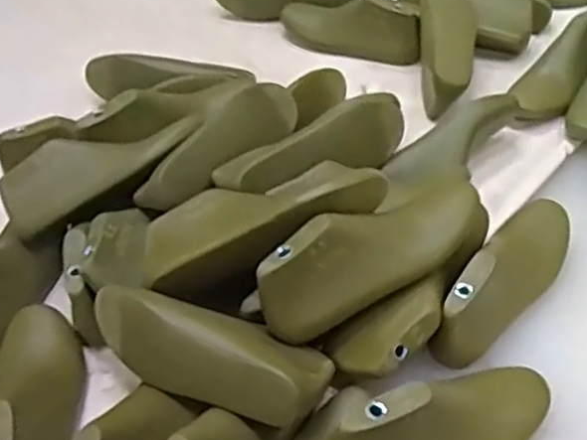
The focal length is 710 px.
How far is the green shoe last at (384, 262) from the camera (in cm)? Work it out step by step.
Edges: (260, 311), (475, 190)
Physical size ≈ 23.0 cm
Size in pixels = √((475 - 260)² + (311 - 190)²) = 247 px
Depth = focal length × physical size / size in pixels = 710 × 23.0 / 247 = 66.1 cm
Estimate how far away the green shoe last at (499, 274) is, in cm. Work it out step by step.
Edges: (567, 214), (430, 353)
Physical size ≈ 19.9 cm
Size in pixels = √((567 - 430)² + (353 - 214)²) = 195 px
Depth = focal length × physical size / size in pixels = 710 × 19.9 / 195 = 72.5 cm
